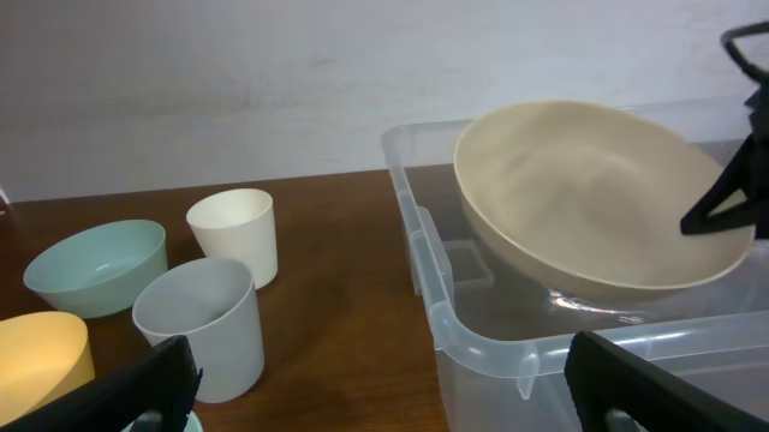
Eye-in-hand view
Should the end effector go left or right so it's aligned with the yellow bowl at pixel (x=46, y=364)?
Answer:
Left.
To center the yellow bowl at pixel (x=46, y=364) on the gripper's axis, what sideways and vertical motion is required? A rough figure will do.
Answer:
269 mm to the left; 167 mm down.
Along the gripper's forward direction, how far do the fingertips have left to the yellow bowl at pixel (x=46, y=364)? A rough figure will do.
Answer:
152 mm.
